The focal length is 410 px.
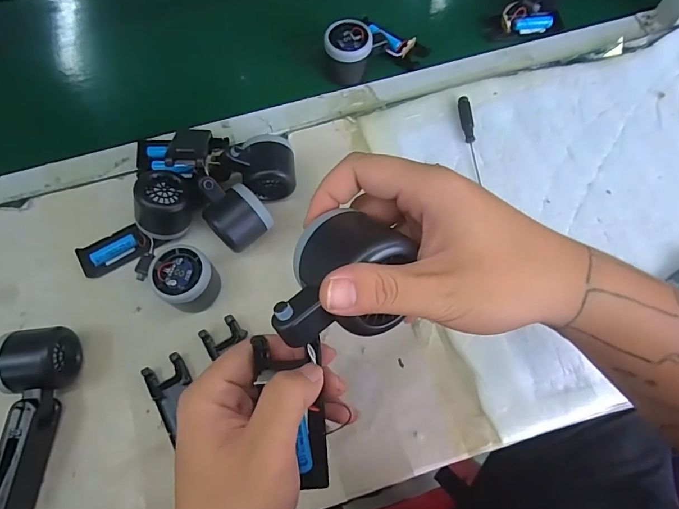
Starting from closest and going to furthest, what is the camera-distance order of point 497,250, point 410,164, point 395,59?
1. point 497,250
2. point 410,164
3. point 395,59

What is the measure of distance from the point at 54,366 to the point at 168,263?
0.14 m

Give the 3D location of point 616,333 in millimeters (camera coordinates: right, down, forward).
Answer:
(133, 38, 198)

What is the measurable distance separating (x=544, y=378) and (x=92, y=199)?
0.53 metres

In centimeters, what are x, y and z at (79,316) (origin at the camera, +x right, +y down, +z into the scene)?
(-27.2, 6.5, 43.2)

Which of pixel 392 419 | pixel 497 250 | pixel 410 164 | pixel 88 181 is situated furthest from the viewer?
pixel 88 181

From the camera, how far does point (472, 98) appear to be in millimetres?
522

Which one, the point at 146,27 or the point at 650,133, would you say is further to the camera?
the point at 146,27

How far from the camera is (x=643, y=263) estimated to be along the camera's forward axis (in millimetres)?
456

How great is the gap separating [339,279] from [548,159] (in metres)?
0.42

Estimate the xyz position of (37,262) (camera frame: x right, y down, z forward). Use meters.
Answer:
(-0.331, 0.009, 0.454)

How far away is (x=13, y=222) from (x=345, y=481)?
45.4 centimetres

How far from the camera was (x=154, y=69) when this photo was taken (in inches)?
57.28

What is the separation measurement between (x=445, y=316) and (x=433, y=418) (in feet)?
0.82

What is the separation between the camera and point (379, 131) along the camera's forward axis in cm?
50.9

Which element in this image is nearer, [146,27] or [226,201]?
[226,201]

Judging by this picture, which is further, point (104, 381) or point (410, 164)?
point (104, 381)

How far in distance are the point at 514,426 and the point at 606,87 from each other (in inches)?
17.25

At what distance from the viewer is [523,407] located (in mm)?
399

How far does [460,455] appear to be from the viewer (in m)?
0.39

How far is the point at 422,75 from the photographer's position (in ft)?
1.80

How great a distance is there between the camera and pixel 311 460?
0.25m

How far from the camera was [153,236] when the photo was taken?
0.46 metres
